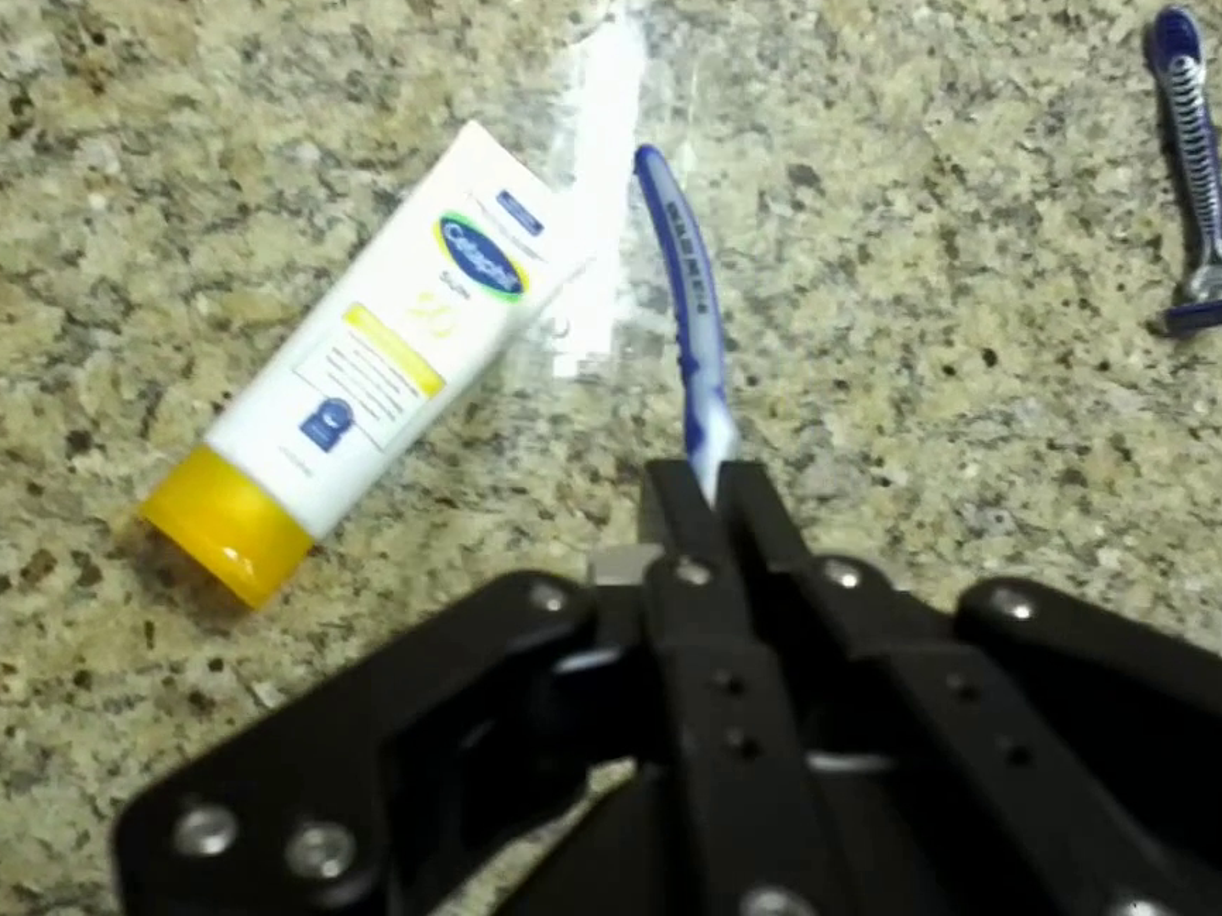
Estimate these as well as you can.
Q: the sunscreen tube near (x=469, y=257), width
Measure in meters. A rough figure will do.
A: I'd estimate 0.05m.
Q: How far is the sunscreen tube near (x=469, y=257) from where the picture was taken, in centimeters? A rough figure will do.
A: Depth: 33cm.
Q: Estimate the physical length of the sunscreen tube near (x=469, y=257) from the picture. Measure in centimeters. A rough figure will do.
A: I'd guess 16cm.
